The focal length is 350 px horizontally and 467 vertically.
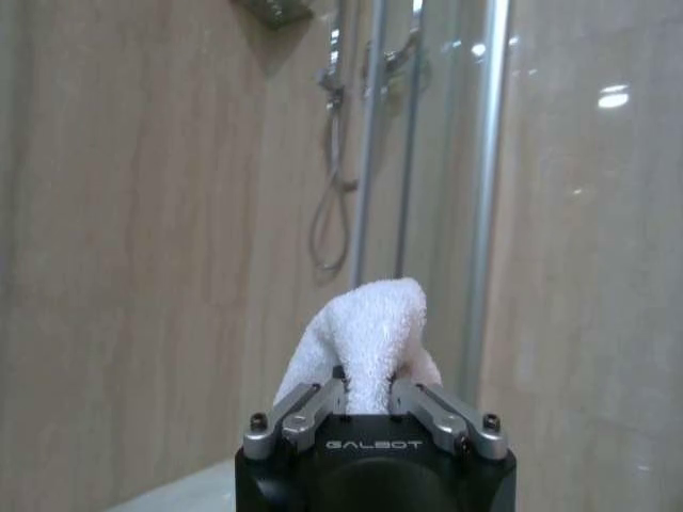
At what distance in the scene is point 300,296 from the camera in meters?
1.23

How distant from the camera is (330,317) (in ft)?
0.71

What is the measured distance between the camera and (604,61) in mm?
750

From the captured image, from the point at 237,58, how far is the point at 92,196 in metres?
0.60

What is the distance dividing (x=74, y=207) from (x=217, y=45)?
59.5cm

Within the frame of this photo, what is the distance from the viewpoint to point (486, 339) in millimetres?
848

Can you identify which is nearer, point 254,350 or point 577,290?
point 577,290

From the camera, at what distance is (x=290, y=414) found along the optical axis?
143 millimetres

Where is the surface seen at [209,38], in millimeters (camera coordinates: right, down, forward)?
(-462, -564, 1164)

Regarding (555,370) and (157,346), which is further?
(157,346)

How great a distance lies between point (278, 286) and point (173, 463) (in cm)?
55.8

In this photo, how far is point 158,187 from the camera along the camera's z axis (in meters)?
1.06

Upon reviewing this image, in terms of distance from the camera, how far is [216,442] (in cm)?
126.1

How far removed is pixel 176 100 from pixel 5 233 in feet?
1.67

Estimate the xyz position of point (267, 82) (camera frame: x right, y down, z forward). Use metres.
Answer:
(-0.310, -0.526, 1.354)

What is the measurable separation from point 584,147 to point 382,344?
2.599 ft

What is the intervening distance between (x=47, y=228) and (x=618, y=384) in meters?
1.34

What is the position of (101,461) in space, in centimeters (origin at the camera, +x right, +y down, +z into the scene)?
(-69.9, 42.7, 98.2)

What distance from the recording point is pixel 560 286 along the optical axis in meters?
0.77

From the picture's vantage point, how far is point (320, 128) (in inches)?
48.13

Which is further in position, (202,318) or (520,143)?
(202,318)
